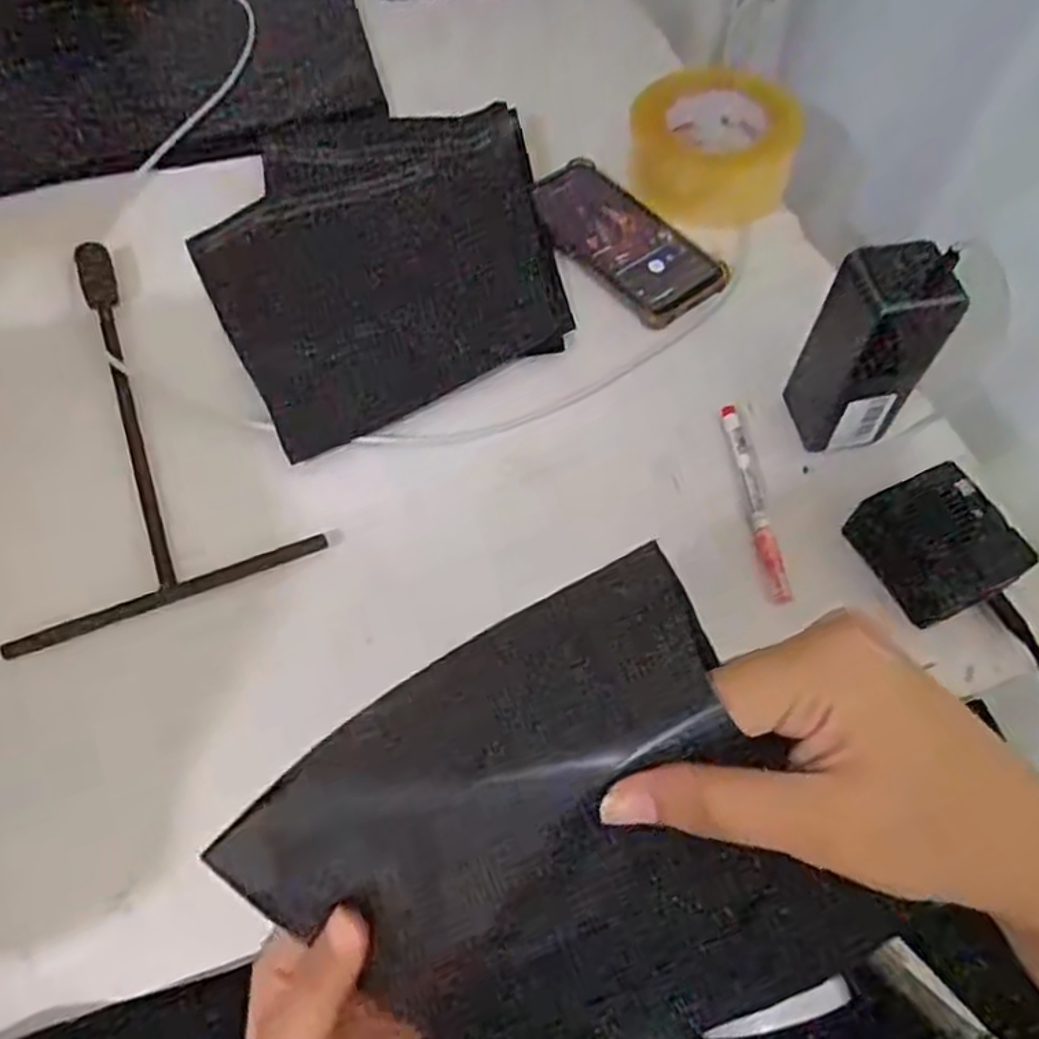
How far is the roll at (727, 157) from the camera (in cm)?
63.8
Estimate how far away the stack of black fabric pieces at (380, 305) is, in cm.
60.4
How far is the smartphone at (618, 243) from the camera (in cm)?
61.9
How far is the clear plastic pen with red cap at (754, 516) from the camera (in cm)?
51.5
